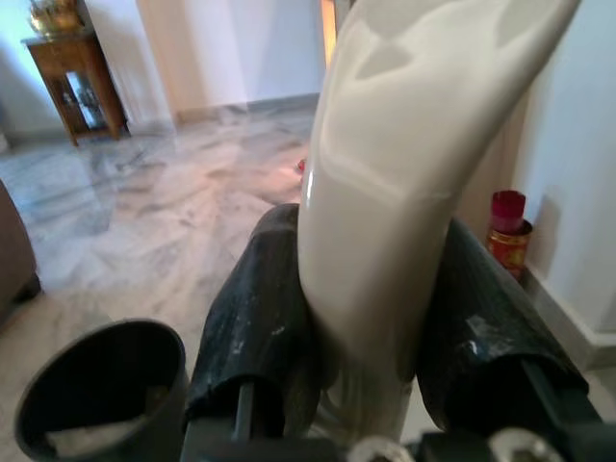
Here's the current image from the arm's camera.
Find the distance between the spot at [588, 229] and the camera. (Unit: m) No need to be exact. About 0.85 metres.
From the spot at [363, 408], how far is the spot at [588, 229]? (Unit: m) No need to be exact. Approximately 0.98 metres.
Please tell me the depth of the spot at [566, 312] as seen from the camera. (Unit: m) No need to be exact. Close to 0.93 metres.
Estimate the camera's range to the spot at [479, 75]. (Unit: m) No need to be exact. Roughly 0.07 metres.
Is the spot at [363, 408] at less than 0.13 metres from the camera? (Y/N) Y
Nearer to camera: the spot at [399, 376], or the spot at [159, 328]? Going with the spot at [399, 376].
From where this photo was taken, how far away is the spot at [383, 420]? (Unit: m) No need to be exact. It's about 0.07 metres away.
Estimate, in the real 3D scene, the distance from the spot at [566, 312] to the spot at [159, 328]. (Unit: m) No need to be exact. It's about 0.94 metres.
